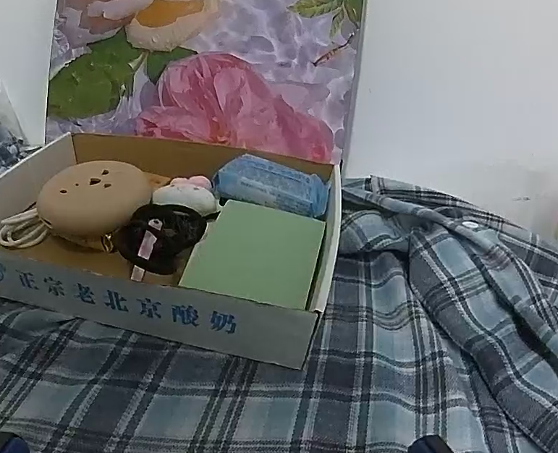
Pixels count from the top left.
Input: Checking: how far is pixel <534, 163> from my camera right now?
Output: 0.409 metres
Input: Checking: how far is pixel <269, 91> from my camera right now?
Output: 0.362 metres
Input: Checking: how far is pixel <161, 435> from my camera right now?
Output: 0.166 metres
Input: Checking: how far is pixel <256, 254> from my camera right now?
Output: 0.261 metres
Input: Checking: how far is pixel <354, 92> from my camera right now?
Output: 0.363 metres
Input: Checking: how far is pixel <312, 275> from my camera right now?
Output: 0.255 metres
